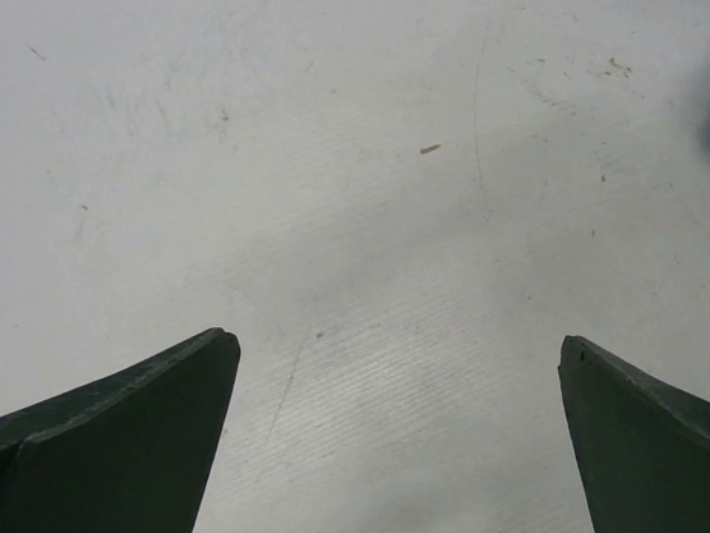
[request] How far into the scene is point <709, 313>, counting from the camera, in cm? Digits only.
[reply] 27.4
